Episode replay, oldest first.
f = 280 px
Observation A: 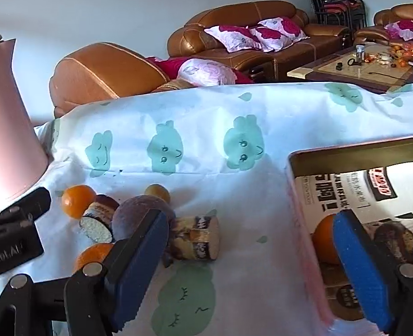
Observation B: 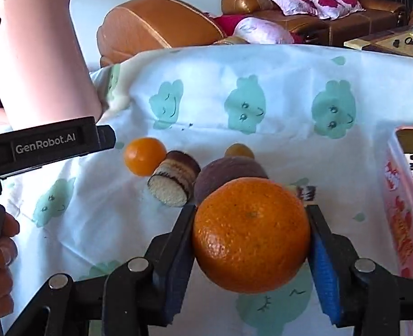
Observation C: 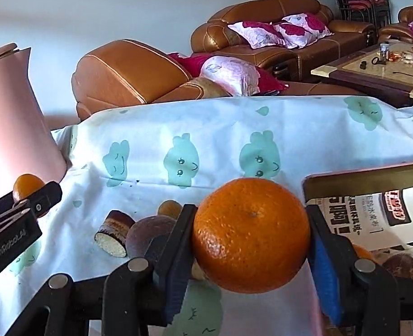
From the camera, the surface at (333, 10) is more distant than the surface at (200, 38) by 1.024 meters.
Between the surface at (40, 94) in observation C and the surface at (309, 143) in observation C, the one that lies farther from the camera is the surface at (40, 94) in observation C.
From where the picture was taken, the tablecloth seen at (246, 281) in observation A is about 0.179 meters away.
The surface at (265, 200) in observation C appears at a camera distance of 0.100 meters.
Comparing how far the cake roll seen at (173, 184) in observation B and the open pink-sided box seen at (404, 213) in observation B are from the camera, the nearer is the open pink-sided box.
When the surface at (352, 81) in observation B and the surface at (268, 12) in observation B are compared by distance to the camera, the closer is the surface at (352, 81) in observation B.
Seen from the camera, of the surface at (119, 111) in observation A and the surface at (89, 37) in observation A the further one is the surface at (89, 37) in observation A.
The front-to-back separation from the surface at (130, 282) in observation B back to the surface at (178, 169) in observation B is 0.133 meters.
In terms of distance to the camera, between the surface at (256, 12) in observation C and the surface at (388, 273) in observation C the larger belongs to the surface at (256, 12) in observation C.
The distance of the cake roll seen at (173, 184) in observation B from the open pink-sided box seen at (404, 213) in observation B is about 0.159 meters.
